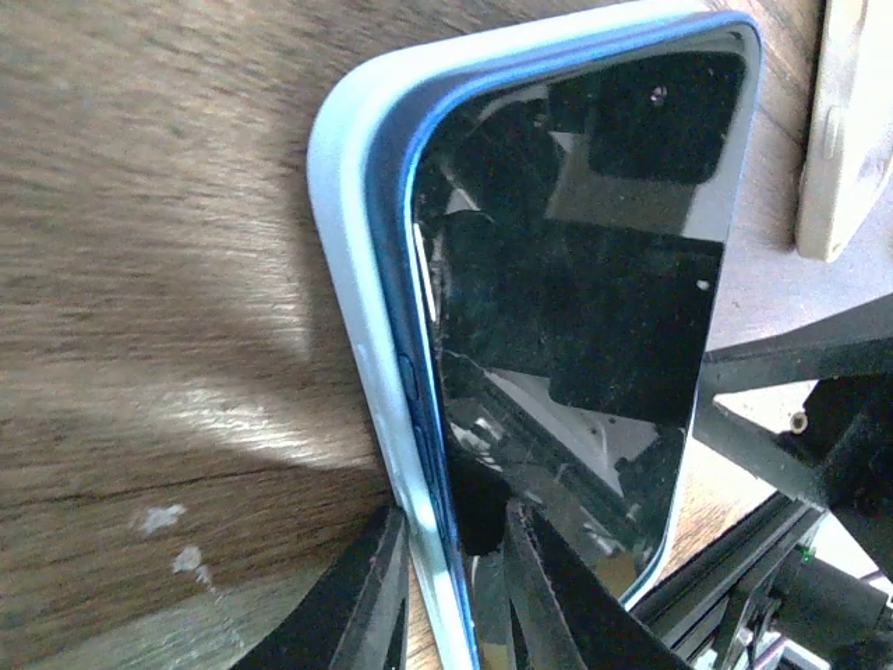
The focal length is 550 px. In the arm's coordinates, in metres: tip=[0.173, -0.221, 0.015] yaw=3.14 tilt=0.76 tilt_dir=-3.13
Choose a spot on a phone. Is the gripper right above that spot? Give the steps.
Phone: at (525, 184)
Spot straight below the gripper: (455, 539)
Error right in the image ≈ 0.006 m
Error up in the image ≈ 0.060 m
Image right, in the arm's axes = (cos(yaw), sin(yaw)) = (cos(3.14), sin(3.14)) = (-1.000, 0.002)
Image up, in the arm's axes = (-sin(yaw), cos(yaw)) = (-0.002, -1.000)
Move = error right * image right + error up * image up = 0.006 * (-1.000, 0.002) + 0.060 * (-0.002, -1.000) = (-0.006, -0.060) m
New position = tip + move = (0.173, -0.221) + (-0.006, -0.060) = (0.167, -0.281) m
Distance to move = sqrt((-0.006)^2 + (-0.060)^2) = 0.060 m
Lined up (within 0.02 m)? 0.060 >= 0.02, so no
